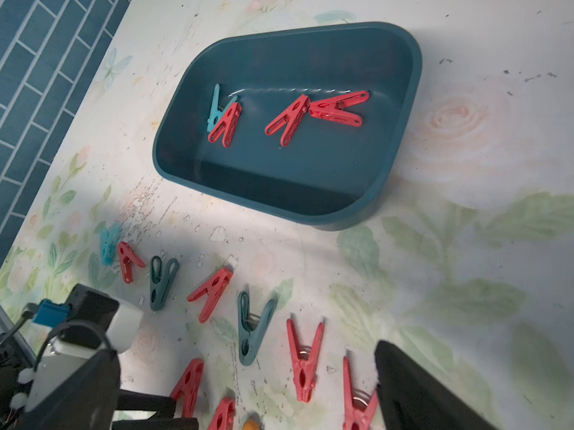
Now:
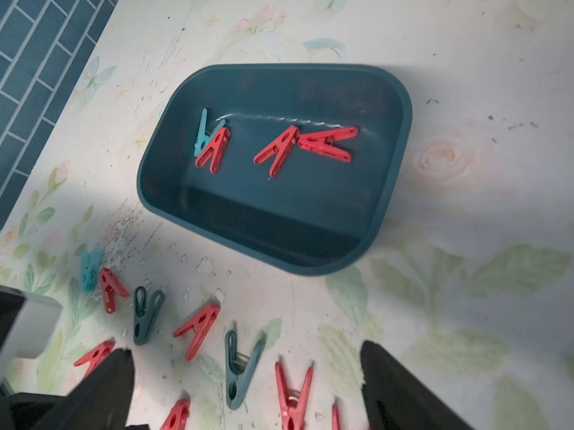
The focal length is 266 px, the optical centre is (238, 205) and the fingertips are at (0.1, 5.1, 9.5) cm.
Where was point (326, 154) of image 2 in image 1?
[337, 120]
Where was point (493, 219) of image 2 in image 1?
[509, 171]
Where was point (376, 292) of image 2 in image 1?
[388, 248]
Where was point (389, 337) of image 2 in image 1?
[401, 291]
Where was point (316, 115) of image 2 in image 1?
[327, 83]
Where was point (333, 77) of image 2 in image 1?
[342, 38]
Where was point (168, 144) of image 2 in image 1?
[182, 119]
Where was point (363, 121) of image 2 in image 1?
[373, 84]
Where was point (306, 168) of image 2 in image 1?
[317, 135]
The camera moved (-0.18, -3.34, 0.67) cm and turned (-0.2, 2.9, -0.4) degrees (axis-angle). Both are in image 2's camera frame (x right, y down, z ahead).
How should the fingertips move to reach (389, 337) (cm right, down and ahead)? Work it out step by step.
In image 1: (401, 291)
Lens distortion: small
Corrected for the turn = (401, 291) rotated by (0.2, -2.9, 0.4) degrees = (382, 289)
Parallax in y = 289 - 337 = -48 px
Pixels from centre = 289 - 205 = 84 px
Depth = (focal length × move down - pixels from centre × move ahead) / parallax = (266 × (-3.34) - 84 × 0.67) / (-48) = (-888.44 - 56.28) / (-48) = -944.72 / (-48) = 19.7 cm
Right of the camera ≈ 11.2 cm
Down from the camera ≈ 9.2 cm
Offset = (right, down, depth) - fingertips = (11.2, 9.2, 19.7) - (0.1, 5.1, 9.5) = (11.1, 4.1, 10.2) cm
Between the fingers? no
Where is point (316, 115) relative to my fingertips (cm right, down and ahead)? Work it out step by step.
In image 1: (327, 83)
Lens distortion: small, but non-square pixels can throw off triangulation
Depth by eye ≈ 28.0 cm
Right of the camera ≈ 8.2 cm
Down from the camera ≈ -8.8 cm
Offset = (right, down, depth) - fingertips = (8.2, -8.8, 28.0) - (0.1, 5.1, 9.5) = (8.1, -13.9, 18.5) cm
Between the fingers? no
